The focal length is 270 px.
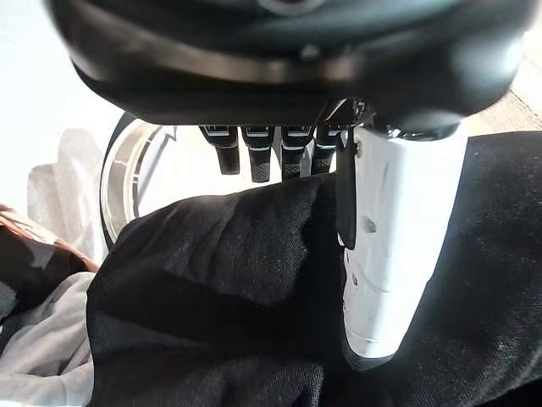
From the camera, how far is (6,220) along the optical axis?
0.25 m

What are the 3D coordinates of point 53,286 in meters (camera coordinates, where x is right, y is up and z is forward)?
(-0.209, -0.080, 0.253)

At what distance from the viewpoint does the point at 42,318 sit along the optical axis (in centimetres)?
24.0

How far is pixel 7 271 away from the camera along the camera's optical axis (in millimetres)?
228

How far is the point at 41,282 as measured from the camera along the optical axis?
0.797ft

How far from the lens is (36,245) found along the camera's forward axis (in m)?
0.26

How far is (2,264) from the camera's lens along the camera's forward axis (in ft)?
0.75

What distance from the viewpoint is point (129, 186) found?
1.534 feet

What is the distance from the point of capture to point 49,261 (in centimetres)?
25.6

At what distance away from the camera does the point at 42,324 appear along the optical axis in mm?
237
